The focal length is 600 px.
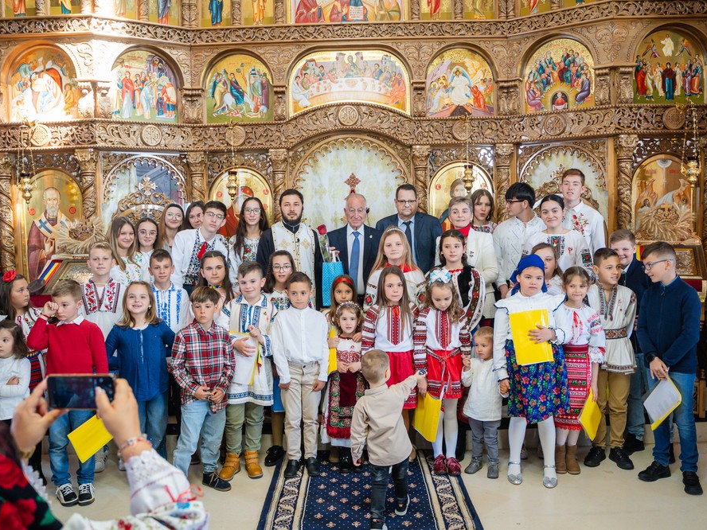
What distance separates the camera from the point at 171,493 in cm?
205

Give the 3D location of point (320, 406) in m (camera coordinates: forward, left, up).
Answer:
(5.61, 0.31, -1.32)

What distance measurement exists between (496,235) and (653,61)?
4155 mm

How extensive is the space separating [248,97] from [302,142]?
3.65ft

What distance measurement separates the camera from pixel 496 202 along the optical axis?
29.8 ft

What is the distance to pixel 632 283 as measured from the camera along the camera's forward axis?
5853 mm

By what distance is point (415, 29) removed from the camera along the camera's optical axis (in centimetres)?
901

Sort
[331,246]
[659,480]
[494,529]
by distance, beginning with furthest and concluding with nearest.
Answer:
[331,246] → [659,480] → [494,529]

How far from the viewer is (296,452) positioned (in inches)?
203

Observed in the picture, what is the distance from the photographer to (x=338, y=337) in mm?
5284

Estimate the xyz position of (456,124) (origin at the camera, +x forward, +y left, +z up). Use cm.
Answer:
(901, -154, 210)

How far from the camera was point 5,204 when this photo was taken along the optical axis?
8.46 meters

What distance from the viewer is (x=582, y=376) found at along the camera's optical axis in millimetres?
5122

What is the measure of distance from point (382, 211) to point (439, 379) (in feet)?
15.2

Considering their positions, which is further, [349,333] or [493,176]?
[493,176]

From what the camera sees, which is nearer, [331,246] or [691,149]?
[331,246]

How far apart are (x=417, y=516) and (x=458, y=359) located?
135 cm

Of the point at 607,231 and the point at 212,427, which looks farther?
the point at 607,231

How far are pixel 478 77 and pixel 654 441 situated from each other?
569cm

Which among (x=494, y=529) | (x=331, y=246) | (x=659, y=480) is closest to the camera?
(x=494, y=529)

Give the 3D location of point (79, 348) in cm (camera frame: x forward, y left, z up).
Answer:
(468, 216, -66)

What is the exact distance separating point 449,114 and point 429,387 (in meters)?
5.26

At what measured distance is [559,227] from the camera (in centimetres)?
611
